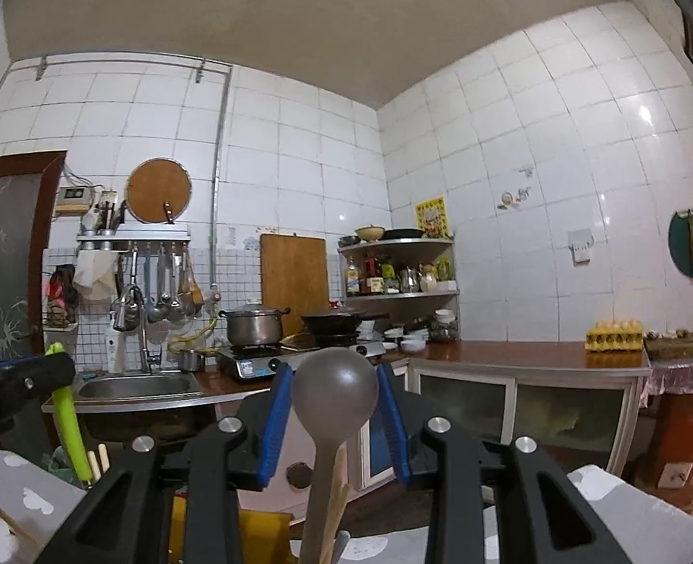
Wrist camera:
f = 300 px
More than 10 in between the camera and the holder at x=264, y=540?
no

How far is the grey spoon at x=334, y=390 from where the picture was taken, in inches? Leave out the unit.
4.3

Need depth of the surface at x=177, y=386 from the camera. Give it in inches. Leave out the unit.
36.7

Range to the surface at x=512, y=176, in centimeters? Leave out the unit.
148.1

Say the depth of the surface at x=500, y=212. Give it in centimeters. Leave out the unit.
156.6

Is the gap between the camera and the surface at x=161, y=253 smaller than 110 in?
yes

